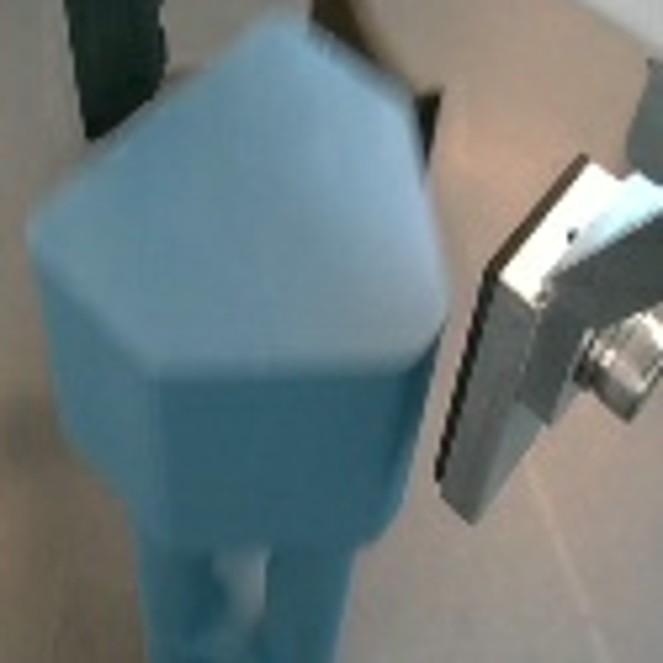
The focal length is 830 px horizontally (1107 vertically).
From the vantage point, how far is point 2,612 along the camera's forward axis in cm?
24.9

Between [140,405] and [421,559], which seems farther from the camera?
[421,559]

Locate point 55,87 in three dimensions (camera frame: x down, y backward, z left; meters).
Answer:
(-0.085, -0.380, 0.129)

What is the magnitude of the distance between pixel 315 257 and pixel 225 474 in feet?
0.097

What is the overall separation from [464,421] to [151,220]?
0.054 m

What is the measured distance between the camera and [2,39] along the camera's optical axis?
1.289 feet

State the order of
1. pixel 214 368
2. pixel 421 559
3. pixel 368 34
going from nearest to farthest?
pixel 214 368, pixel 421 559, pixel 368 34

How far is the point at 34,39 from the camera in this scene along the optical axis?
39.5cm

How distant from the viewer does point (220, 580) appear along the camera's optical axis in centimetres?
20.2

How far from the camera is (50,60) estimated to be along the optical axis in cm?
38.9

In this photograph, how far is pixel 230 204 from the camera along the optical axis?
0.437ft

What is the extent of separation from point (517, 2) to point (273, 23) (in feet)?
1.050

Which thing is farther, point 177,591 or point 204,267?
point 177,591

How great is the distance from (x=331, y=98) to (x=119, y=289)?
0.049 metres

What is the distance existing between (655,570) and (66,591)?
196mm

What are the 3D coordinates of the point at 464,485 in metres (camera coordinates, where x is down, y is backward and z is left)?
(0.018, -0.132, -0.020)

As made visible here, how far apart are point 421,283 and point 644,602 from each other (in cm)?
19.0

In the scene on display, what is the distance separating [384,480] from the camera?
5.45 inches

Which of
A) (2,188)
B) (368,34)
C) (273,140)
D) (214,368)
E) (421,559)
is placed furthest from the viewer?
(2,188)

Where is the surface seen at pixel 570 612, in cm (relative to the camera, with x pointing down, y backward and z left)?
(6.9, -27.4, -7.7)

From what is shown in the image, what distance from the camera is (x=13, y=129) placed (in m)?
0.362

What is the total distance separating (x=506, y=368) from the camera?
119 millimetres
